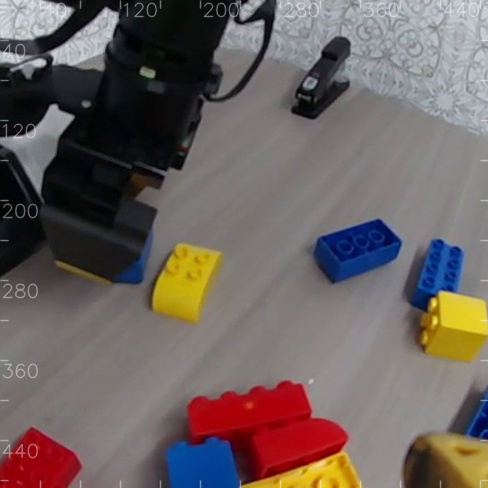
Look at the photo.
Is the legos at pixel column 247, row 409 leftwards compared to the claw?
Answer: No
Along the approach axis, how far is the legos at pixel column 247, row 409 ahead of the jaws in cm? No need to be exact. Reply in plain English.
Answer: Measured along the approach axis, the fingertips are short of the legos at pixel column 247, row 409 by 11 cm.
